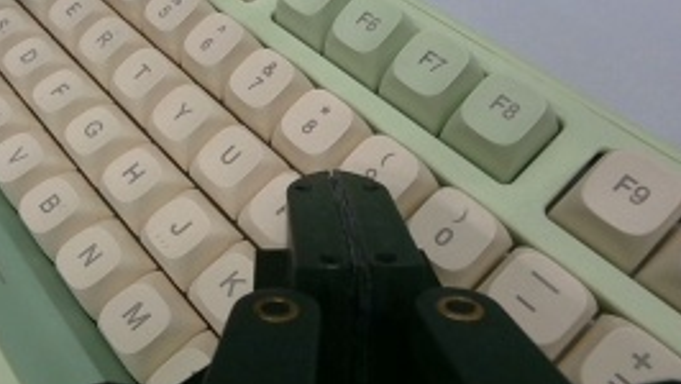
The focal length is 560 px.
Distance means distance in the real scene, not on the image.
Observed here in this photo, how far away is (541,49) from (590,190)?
0.08 metres

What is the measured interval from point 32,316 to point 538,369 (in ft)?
0.34

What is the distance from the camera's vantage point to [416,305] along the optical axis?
2.70 inches

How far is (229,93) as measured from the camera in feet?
0.44

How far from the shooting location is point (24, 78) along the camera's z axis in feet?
0.48

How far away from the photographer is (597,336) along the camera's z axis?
10.0 centimetres

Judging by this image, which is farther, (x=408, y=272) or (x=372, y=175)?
(x=372, y=175)

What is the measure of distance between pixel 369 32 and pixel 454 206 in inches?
1.87

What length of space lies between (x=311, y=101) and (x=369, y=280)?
6.5 cm

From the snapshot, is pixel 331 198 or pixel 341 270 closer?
pixel 341 270

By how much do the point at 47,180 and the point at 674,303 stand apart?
134mm

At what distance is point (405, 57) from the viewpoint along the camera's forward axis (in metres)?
0.13

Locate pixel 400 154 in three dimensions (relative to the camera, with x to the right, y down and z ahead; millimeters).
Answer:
(12, -8, 118)

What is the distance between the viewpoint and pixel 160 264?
122mm

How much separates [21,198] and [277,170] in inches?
2.51

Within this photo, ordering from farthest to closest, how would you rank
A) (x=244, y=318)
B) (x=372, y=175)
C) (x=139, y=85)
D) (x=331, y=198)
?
(x=139, y=85) > (x=372, y=175) > (x=331, y=198) > (x=244, y=318)

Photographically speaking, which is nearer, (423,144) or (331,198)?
(331,198)

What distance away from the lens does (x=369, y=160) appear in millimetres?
118

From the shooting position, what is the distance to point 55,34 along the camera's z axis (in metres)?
0.16

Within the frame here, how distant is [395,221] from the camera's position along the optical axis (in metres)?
0.08

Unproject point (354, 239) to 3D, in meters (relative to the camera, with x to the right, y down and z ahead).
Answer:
(0.002, 0.006, 0.077)

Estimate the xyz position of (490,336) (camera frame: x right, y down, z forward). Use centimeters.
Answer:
(1.6, 1.6, 6.4)

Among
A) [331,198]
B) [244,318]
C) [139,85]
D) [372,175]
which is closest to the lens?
[244,318]
